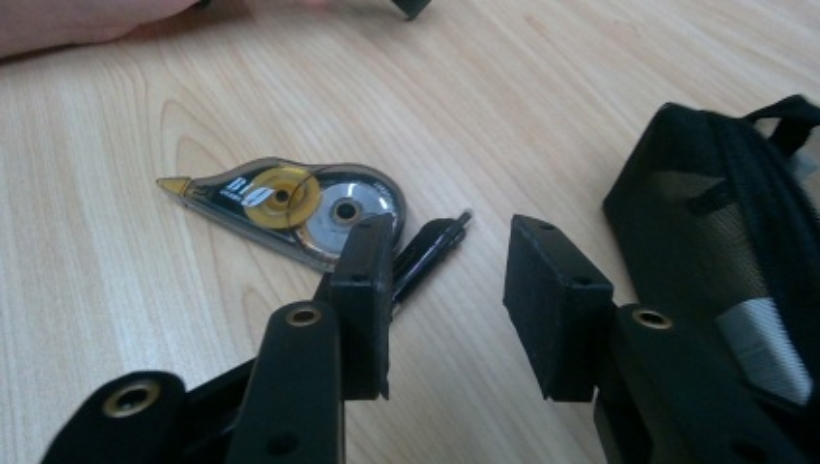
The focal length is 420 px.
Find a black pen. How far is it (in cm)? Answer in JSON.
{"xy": [439, 236], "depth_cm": 17.1}
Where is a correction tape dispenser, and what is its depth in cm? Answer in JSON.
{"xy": [294, 205], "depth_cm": 16.7}
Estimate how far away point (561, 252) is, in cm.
8.5
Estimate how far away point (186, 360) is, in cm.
14.6
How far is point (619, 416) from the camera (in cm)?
6.9
